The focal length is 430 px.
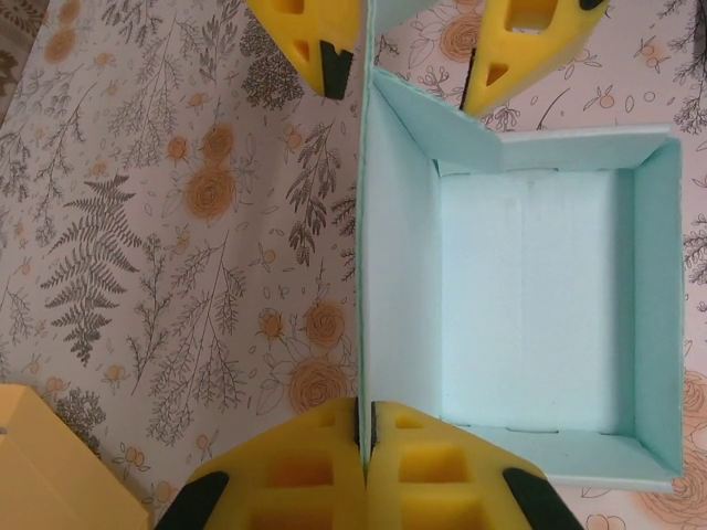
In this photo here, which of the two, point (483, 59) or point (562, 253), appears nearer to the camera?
point (483, 59)

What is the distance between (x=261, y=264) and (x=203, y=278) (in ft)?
0.156

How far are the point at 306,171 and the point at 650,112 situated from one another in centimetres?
21.9

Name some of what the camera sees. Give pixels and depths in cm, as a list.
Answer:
- teal paper box (530, 298): 22.3 cm
- table (165, 221): 33.9 cm

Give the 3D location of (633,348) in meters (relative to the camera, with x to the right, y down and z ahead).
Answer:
(0.138, 0.041, 0.213)

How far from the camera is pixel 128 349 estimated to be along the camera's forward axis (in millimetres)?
321

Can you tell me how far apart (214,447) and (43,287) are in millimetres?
214

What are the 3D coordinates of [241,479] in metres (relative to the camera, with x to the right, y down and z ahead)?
(-0.017, 0.031, 0.061)

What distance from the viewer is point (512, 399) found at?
0.225 m

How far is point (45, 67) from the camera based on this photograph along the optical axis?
0.430 m

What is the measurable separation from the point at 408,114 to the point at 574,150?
10.3cm

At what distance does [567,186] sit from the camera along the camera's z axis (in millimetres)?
220

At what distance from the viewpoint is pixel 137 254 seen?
34.0cm

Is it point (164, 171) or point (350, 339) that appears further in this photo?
point (164, 171)

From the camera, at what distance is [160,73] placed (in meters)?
0.380

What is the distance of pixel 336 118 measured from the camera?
0.315 metres

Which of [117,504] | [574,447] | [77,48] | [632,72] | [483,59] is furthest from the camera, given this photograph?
[77,48]

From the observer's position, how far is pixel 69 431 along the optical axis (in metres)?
0.305
